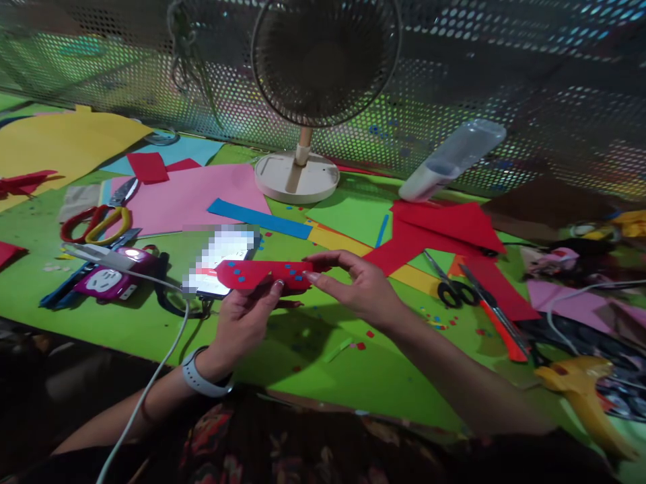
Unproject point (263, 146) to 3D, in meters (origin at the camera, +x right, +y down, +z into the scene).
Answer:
(-0.152, -0.326, 0.529)

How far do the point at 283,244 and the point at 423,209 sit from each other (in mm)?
324

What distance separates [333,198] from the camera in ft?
1.60

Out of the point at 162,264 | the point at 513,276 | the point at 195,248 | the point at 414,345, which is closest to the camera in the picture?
the point at 414,345

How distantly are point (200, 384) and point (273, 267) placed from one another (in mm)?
170

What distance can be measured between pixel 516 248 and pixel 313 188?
460 mm

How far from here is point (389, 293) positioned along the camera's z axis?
22.8 centimetres

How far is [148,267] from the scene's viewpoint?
0.30 metres

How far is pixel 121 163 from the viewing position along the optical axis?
41.1cm

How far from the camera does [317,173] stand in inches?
18.36

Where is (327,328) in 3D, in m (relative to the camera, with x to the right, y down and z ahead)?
(0.005, 0.168, 0.318)

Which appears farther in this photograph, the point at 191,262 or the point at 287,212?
the point at 287,212

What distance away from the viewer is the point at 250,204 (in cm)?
41.8

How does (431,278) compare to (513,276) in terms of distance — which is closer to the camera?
(431,278)

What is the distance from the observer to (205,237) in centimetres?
35.9

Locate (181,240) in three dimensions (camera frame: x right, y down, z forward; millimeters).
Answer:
(-251, -4, 343)

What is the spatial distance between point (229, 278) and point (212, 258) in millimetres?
157

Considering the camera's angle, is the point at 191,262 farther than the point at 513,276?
No

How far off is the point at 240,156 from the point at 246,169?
7.0 centimetres

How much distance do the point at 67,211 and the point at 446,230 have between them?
2.408 feet

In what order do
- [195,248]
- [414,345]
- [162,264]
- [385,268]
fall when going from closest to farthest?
1. [414,345]
2. [162,264]
3. [195,248]
4. [385,268]

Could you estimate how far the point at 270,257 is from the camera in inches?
14.28

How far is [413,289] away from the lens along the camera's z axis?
1.284 feet
